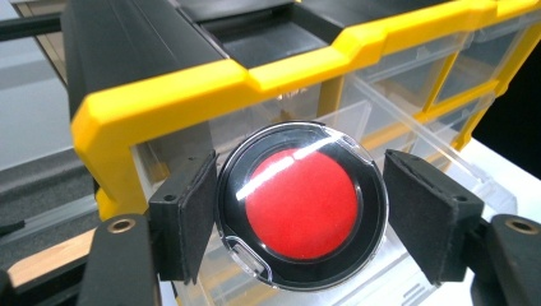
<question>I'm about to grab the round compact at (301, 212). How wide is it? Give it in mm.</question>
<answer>50 millimeters</answer>
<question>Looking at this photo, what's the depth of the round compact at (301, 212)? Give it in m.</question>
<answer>0.08 meters</answer>
